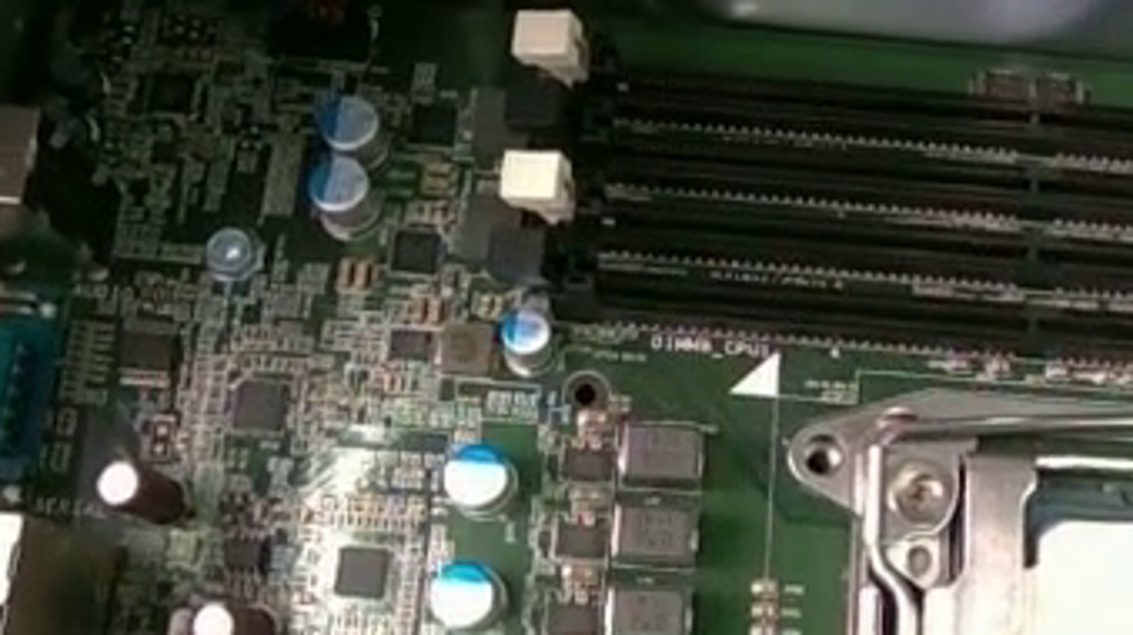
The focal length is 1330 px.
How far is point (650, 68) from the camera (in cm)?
18.8
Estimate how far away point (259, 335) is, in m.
0.178
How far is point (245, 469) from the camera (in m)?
0.173
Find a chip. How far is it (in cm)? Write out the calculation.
Position in the image: (653, 536)
Edge pixels: (613, 536), (696, 536)
Size in pixels = 696 − 613 = 83 px
True size ≈ 1.1 cm
Distance from the camera = focal length × true size / size in pixels = 1330 × 1.1 / 83 = 17.6 cm
